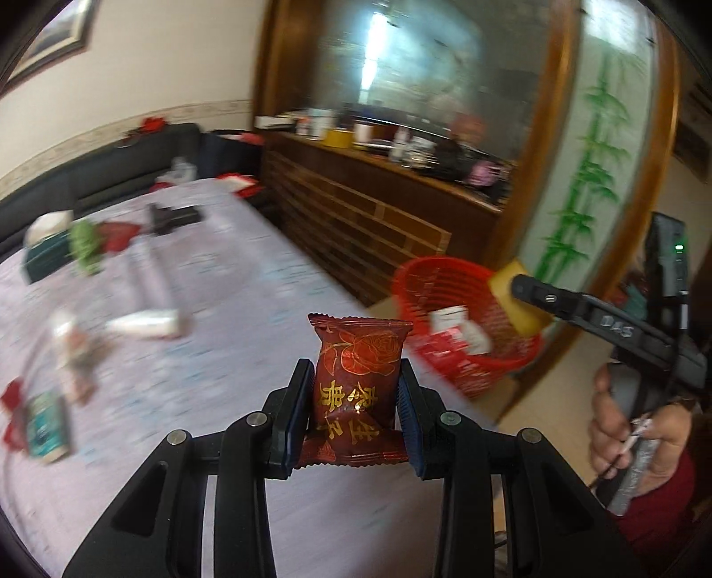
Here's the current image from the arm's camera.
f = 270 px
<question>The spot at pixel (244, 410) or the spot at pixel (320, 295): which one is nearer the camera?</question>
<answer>The spot at pixel (244, 410).</answer>
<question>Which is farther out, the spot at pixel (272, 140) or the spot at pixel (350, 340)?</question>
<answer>The spot at pixel (272, 140).</answer>
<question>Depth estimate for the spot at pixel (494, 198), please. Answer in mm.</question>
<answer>523 mm.</answer>
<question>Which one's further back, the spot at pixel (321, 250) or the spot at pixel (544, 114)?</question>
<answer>The spot at pixel (321, 250).</answer>
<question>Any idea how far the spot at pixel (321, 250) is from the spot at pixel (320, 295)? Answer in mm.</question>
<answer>686 mm.</answer>
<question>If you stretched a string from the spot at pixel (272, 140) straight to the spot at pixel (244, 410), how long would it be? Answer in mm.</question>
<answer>1254 mm.</answer>
